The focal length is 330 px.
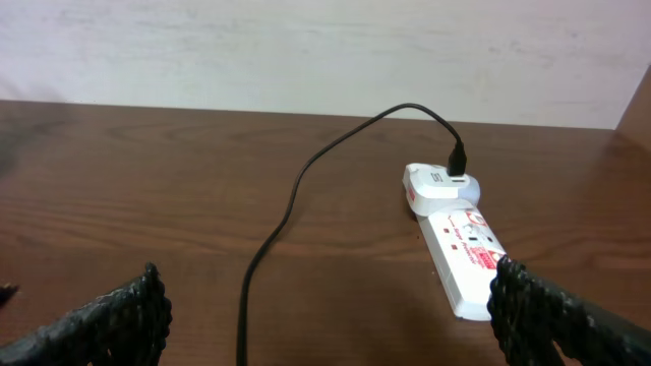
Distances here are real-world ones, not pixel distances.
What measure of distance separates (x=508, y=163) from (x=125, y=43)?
636mm

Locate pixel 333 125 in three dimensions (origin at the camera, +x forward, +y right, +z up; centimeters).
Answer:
(57.1, 1.8, 9.7)

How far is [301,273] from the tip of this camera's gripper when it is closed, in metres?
0.208

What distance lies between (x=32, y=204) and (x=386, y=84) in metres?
0.522

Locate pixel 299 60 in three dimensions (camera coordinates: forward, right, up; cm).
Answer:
(55.6, -3.9, 20.5)

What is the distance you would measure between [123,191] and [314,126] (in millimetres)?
303

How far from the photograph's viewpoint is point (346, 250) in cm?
32.4

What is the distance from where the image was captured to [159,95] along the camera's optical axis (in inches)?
23.07

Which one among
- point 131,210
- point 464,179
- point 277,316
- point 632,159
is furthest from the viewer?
point 632,159

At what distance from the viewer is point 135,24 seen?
523 millimetres

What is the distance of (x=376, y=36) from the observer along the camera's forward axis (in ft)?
1.757

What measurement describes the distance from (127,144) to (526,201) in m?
0.551

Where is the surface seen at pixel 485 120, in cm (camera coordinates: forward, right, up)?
(61.5, 30.6, 11.5)

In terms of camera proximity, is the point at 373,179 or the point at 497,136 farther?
the point at 497,136

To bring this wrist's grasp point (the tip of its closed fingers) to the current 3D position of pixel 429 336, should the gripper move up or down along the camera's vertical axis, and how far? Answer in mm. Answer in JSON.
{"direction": "down", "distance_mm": 84}

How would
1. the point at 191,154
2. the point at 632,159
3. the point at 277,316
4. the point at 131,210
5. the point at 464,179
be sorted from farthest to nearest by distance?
1. the point at 632,159
2. the point at 191,154
3. the point at 131,210
4. the point at 464,179
5. the point at 277,316

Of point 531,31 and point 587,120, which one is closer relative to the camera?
point 531,31

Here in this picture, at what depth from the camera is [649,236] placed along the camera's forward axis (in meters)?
0.364

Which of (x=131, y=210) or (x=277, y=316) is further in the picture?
(x=131, y=210)

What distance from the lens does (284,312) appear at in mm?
263

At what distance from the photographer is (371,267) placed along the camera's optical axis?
1.004 feet

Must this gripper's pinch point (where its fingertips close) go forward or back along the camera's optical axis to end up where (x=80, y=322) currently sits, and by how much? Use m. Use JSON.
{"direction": "back", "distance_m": 0.026}

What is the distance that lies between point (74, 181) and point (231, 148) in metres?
0.196

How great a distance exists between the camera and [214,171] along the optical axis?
1.419ft

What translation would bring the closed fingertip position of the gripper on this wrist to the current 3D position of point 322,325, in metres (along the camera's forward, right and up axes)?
(0.160, 0.001, -0.077)

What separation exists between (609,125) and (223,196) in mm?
710

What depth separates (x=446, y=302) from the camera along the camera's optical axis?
0.278 m
